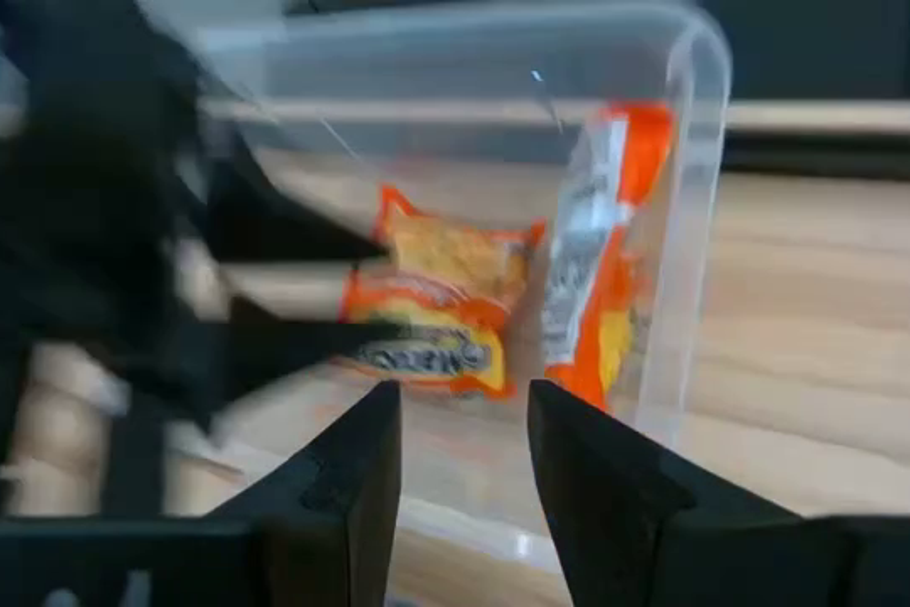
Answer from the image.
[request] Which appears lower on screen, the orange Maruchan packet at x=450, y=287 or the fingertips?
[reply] the fingertips
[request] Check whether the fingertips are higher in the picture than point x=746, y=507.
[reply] yes
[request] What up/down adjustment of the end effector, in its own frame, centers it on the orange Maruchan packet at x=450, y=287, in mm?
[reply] down by 40 mm
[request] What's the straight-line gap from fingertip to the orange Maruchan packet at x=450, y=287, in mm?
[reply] 196 mm
